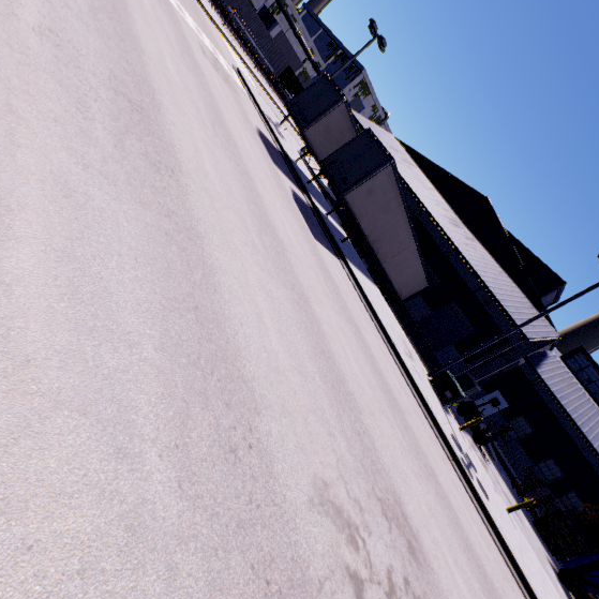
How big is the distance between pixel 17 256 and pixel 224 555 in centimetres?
311

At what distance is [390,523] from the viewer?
18.6 feet

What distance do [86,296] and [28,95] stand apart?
117 inches

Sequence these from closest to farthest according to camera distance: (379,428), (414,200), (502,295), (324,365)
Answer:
(324,365)
(379,428)
(502,295)
(414,200)

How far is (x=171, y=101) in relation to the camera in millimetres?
9146

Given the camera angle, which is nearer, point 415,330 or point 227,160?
point 227,160

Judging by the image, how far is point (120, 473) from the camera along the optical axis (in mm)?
2629

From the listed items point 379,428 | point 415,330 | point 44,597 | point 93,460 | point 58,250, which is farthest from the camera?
point 415,330

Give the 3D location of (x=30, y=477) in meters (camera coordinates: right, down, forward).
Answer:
(-1.68, 1.12, 2.18)

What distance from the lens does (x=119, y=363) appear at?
10.5 ft

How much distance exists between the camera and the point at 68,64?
5.71 metres

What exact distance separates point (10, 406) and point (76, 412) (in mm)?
416

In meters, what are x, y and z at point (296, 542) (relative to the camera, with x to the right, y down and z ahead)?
(-0.03, 2.67, 3.67)

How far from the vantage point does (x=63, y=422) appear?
2.52 m

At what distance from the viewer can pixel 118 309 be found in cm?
358

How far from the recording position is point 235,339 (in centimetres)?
505

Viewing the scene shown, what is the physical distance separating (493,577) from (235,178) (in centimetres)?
1284

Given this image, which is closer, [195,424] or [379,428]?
[195,424]

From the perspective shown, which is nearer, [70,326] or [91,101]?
[70,326]

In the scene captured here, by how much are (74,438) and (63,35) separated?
7022 millimetres

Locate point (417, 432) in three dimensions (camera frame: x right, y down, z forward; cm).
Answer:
(375, 422, 1057)

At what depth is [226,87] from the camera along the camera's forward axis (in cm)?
1836

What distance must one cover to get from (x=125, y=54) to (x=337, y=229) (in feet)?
46.9
